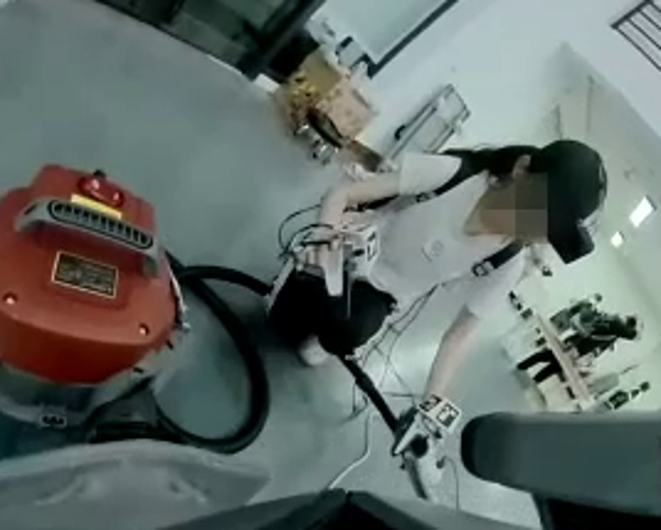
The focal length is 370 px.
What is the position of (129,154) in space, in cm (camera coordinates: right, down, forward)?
(-68.1, -39.0, 118.4)

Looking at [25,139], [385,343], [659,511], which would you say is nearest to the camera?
[659,511]

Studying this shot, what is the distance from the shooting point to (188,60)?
2091 mm

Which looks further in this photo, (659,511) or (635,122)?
(635,122)

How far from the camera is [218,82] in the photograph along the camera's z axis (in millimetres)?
2191

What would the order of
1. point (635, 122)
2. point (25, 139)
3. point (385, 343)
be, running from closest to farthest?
point (25, 139), point (385, 343), point (635, 122)

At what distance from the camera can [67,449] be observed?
234 millimetres

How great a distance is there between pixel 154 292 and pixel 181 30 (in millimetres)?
2453

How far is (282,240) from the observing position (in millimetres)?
1583

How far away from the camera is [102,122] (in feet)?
3.86

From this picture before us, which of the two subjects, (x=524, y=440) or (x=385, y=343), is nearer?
(x=524, y=440)

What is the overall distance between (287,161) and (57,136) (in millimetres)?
1366

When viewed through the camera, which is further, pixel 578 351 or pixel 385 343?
pixel 578 351

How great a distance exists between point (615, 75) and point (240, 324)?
4.43 metres

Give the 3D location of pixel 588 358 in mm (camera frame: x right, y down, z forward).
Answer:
(3021, 1032, 3716)

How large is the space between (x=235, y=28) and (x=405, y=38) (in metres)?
1.52

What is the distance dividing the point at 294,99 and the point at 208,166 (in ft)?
4.76

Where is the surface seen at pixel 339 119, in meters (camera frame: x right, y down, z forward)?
(0.062, -1.112, 2.787)

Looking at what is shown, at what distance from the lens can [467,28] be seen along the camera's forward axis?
9.247ft

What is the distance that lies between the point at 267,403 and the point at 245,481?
0.60m

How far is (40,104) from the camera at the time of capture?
0.99m

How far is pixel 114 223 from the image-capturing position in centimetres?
33.4

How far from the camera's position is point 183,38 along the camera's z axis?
7.156ft
